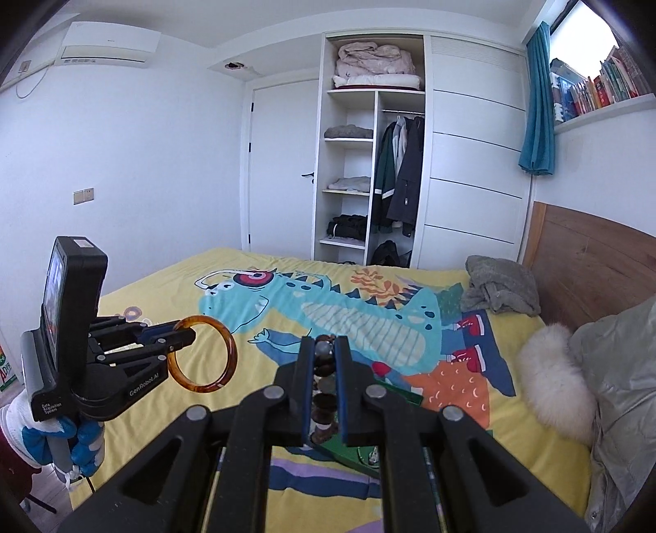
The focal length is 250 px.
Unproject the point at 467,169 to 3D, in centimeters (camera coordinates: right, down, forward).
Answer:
(86.5, -64.7, 125.2)

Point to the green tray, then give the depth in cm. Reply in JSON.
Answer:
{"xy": [349, 451], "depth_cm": 39.7}

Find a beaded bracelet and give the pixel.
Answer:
(324, 394)

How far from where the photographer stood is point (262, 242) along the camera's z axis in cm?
271.4

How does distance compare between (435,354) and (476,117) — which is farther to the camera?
(476,117)

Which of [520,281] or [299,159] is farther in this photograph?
[299,159]

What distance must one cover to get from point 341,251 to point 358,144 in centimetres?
87.7

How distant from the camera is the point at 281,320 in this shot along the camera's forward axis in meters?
0.816

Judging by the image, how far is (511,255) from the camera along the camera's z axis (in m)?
1.302

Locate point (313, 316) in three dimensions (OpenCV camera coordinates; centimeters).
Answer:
(-3.8, 13.7, 84.9)

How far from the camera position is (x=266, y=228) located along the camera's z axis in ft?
8.651

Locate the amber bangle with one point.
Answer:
(203, 355)

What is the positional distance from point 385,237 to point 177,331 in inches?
72.79

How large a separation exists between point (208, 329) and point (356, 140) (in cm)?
147.8

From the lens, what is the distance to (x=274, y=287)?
3.419 ft

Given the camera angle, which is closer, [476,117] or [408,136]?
[476,117]

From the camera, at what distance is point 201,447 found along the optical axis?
2.03 inches

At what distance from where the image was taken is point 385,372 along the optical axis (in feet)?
1.919

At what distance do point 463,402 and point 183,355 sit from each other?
0.729 meters

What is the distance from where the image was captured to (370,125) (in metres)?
1.825
